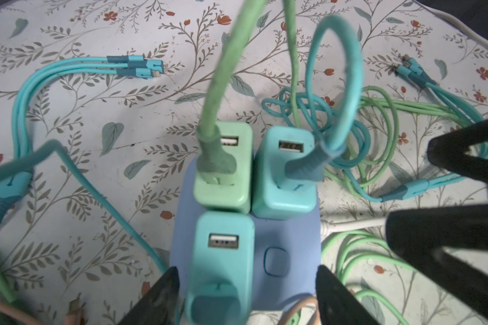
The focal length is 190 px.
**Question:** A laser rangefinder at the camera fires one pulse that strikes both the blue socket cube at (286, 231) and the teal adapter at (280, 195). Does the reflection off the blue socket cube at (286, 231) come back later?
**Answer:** Yes.

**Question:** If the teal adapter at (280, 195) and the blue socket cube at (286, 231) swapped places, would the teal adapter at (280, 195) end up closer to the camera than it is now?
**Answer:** No.

